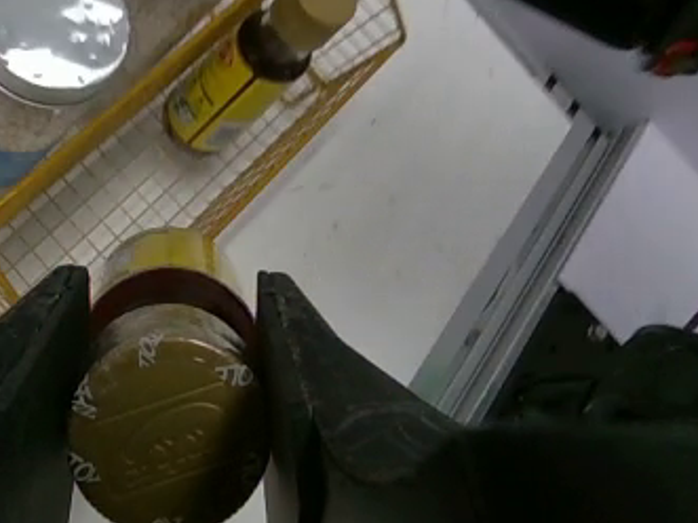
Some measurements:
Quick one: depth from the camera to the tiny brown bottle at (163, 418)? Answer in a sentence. It's 10.9 cm away.
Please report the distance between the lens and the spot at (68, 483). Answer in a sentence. The spot at (68, 483) sits about 12.2 cm away.
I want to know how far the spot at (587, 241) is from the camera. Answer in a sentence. The camera is 67.2 cm from the spot at (587, 241).
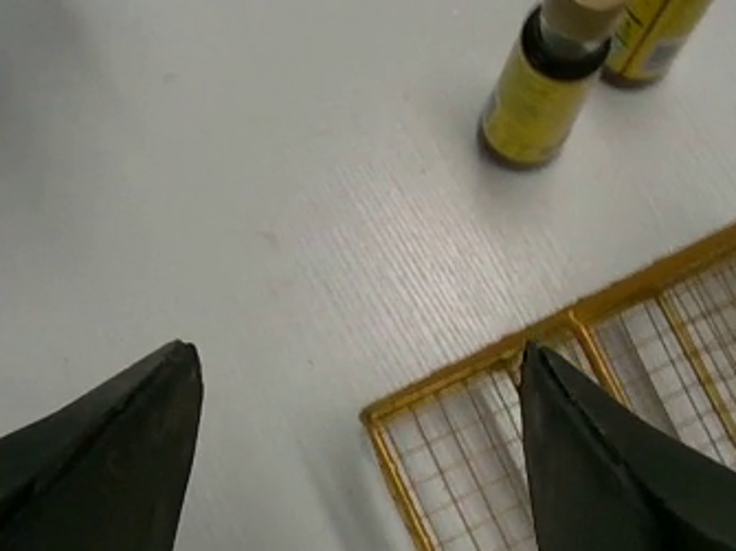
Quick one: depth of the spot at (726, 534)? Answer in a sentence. It's 7.0 cm away.
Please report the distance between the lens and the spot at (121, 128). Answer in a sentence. The spot at (121, 128) sits about 43.9 cm away.
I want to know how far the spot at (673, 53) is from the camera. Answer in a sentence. The camera is 41.0 cm from the spot at (673, 53).
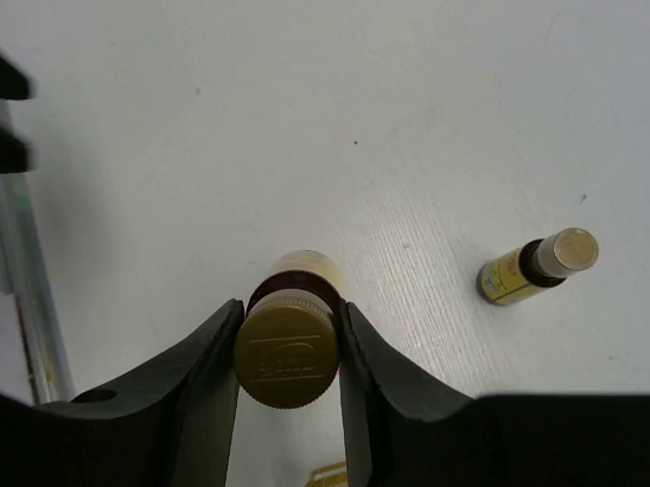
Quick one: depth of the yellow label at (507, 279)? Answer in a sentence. It's 36.8 cm away.
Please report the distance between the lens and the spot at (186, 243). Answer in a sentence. The spot at (186, 243) sits about 46.5 cm away.
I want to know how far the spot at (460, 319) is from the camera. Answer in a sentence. The camera is 43.4 cm from the spot at (460, 319).
